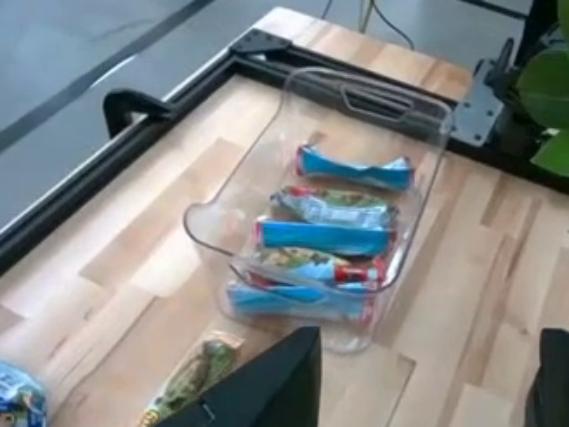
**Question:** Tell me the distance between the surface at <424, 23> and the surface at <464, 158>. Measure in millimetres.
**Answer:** 2124 mm

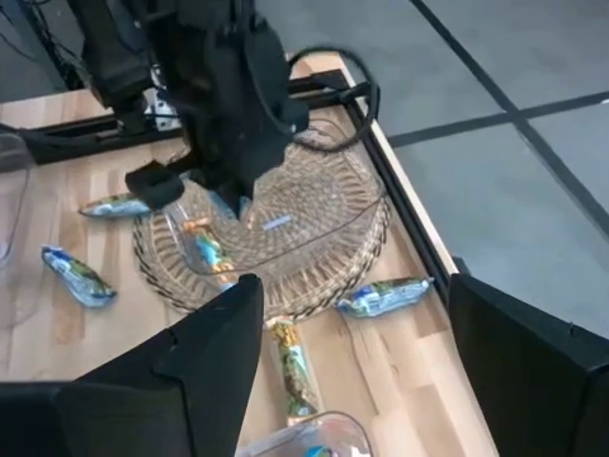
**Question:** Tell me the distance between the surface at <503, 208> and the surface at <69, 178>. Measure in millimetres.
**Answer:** 1565 mm

